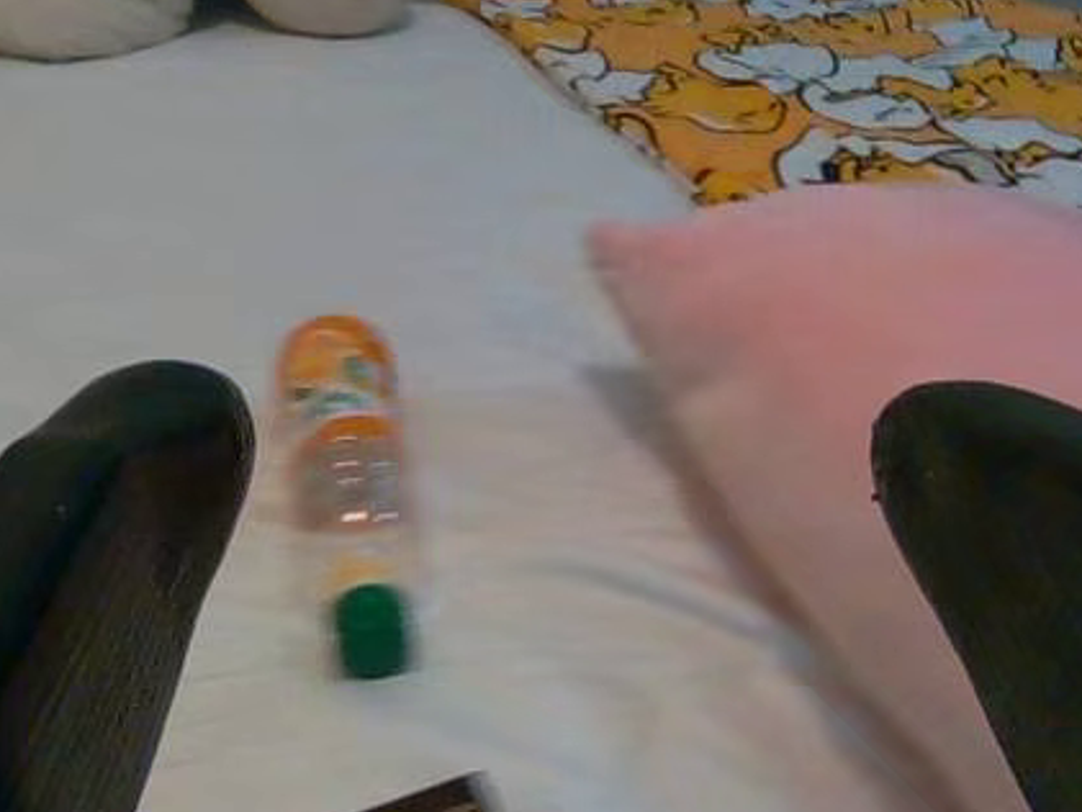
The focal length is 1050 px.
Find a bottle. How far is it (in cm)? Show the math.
Pixel: (337, 471)
Opposite edges: (294, 503), (401, 491)
Span in pixels = √((401 − 294)² + (503 − 491)²) = 108 px
Physical span ≈ 4.6 cm
Depth = focal length × physical span ÷ span in pixels = 1050 × 4.6 ÷ 108 = 44.7 cm
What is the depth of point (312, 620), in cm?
38.7
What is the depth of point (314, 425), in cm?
44.1
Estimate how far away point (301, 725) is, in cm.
34.6
